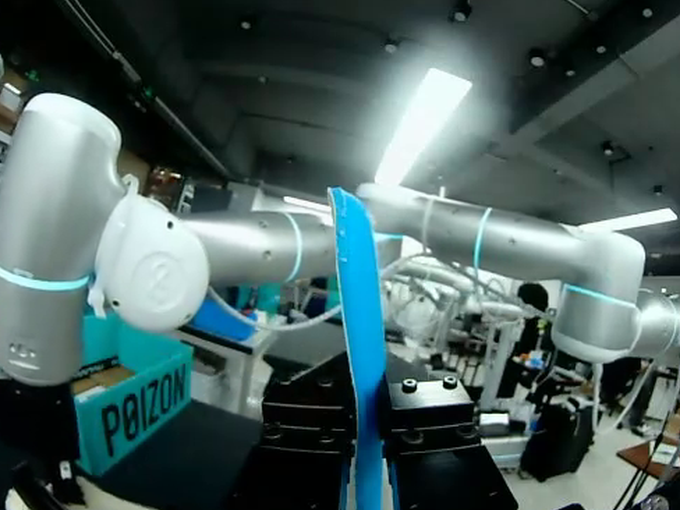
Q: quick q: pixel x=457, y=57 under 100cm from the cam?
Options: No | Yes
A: No
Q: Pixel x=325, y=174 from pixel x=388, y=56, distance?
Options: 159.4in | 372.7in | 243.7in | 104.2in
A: 104.2in
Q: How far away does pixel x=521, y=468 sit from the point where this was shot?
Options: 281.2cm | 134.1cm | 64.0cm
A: 134.1cm
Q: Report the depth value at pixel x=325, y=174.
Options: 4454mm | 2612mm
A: 4454mm
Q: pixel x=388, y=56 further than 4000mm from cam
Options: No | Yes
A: No
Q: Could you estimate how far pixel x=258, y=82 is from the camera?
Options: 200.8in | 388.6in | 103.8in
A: 103.8in
